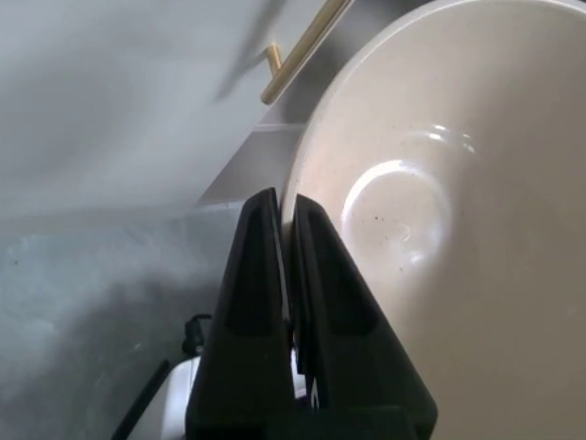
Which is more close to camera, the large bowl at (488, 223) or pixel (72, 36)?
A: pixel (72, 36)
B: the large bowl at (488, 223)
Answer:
B
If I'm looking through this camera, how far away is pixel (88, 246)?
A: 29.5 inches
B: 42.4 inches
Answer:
A
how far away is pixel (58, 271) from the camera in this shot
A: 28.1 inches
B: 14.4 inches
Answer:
A
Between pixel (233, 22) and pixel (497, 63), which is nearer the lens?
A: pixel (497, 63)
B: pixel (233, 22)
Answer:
A
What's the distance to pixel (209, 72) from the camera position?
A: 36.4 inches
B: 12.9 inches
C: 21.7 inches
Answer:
B
